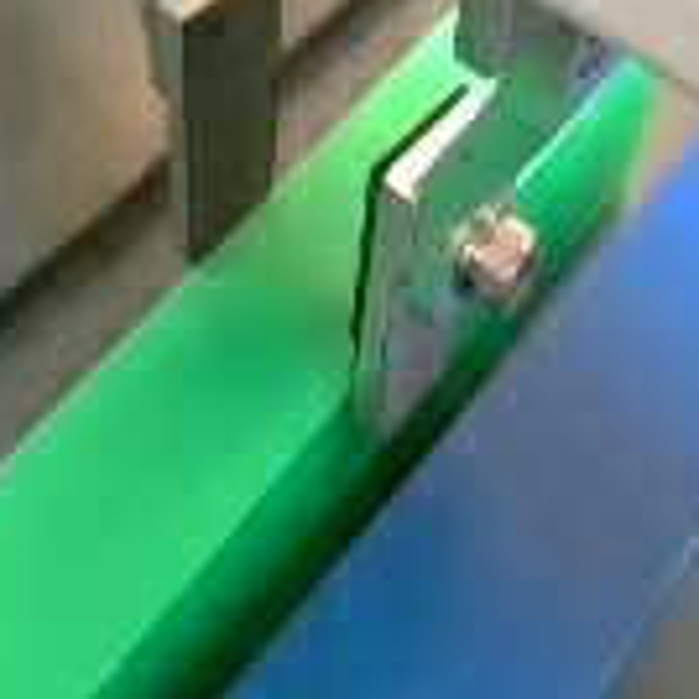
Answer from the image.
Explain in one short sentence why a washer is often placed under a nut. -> A washer spreads the clamping load and protects the surface beneath the nut.
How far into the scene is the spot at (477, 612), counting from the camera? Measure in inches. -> 4.8 in
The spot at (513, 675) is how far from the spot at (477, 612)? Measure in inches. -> 0.3 in
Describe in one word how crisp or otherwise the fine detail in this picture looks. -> Blurry
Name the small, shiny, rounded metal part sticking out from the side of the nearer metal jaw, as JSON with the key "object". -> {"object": "bolt head"}
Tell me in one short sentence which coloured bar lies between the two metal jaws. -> The green bar lies between the two metal jaws.
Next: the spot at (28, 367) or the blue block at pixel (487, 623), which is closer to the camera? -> The blue block at pixel (487, 623)
